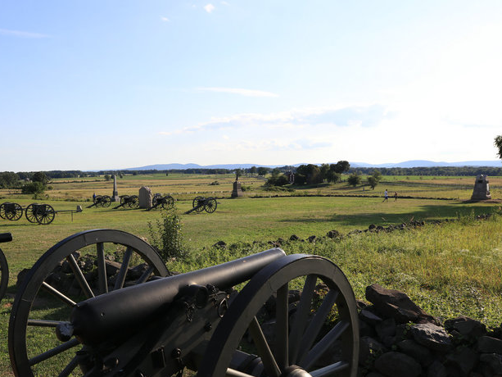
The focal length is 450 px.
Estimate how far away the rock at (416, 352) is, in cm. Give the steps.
Opposite edges: (399, 341), (431, 361)
Real size ≈ 38.9 cm
Size in pixels = √((431 - 399)² + (361 - 341)²) = 38 px
Distance = focal length · real size / size in pixels = 450 · 38.9 / 38 = 460.7 cm
